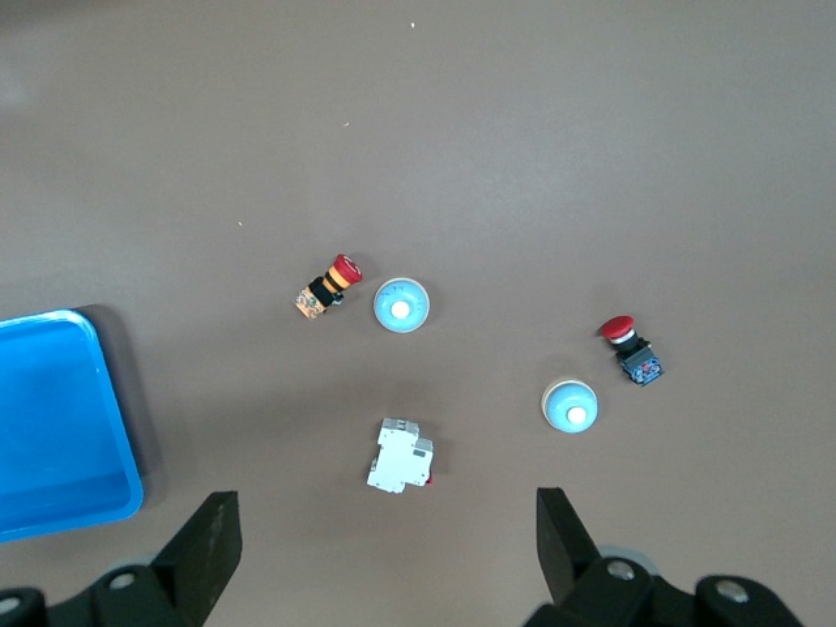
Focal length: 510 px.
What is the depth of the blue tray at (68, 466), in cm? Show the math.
Actual size ≈ 26.5 cm
Edge pixels: (36, 315), (73, 528)
Size in the image = √((73 - 36)² + (528 - 315)²) = 216 px
Distance = focal length · actual size / size in the image = 510 · 26.5 / 216 = 62.6 cm
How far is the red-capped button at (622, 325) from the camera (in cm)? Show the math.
Actual size ≈ 3.6 cm
Edge pixels: (603, 335), (633, 320)
Size in the image = √((633 - 603)² + (335 - 320)²) = 34 px
Distance = focal length · actual size / size in the image = 510 · 3.6 / 34 = 54.0 cm
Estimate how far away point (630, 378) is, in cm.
60.1
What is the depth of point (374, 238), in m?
0.584
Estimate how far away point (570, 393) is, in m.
0.580
